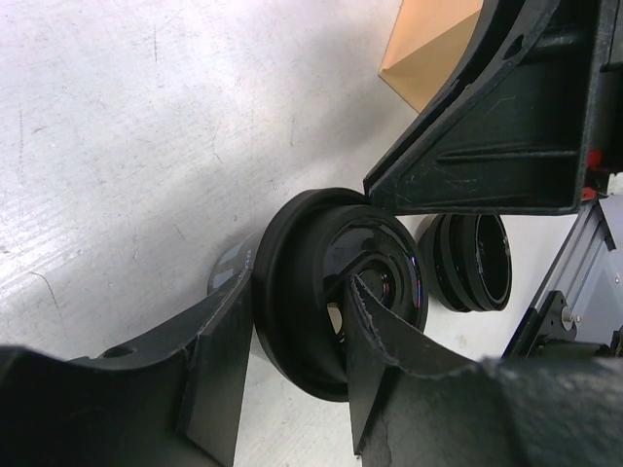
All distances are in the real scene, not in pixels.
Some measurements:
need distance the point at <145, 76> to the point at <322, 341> Approx. 0.181 m.
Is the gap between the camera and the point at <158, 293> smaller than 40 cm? Yes.
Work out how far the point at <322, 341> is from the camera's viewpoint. Approx. 0.128 m.
